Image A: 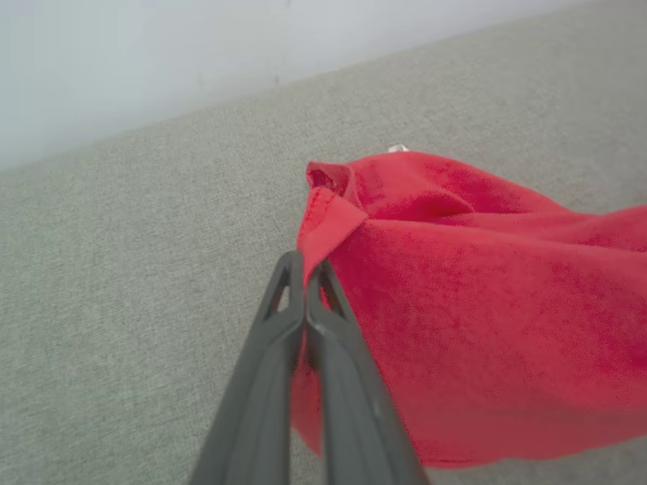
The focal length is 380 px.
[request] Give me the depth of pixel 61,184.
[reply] Roughly 9.3 inches
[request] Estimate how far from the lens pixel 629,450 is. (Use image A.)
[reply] Roughly 5.5 inches
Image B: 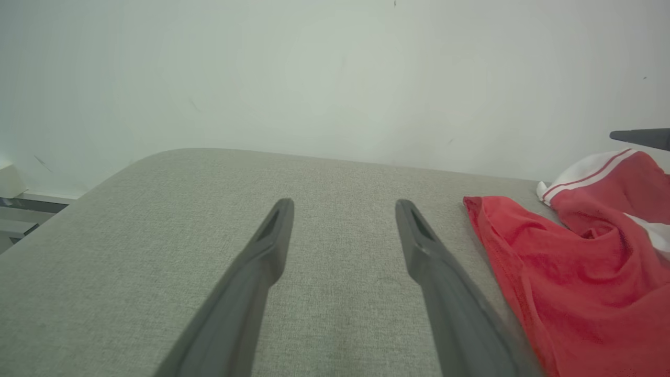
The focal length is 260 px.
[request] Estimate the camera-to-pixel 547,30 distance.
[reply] Roughly 18.5 inches
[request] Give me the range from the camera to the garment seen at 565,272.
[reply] Roughly 8.5 inches
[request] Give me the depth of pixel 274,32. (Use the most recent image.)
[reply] Roughly 19.0 inches
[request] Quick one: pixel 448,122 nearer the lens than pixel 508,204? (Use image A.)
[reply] No
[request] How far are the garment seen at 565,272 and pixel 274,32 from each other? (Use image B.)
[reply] Roughly 22.4 inches
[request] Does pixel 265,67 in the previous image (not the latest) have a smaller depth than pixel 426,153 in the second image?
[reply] Yes
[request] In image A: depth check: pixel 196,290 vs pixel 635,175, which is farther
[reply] Pixel 635,175
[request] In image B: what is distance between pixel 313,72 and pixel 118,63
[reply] Roughly 16.2 inches
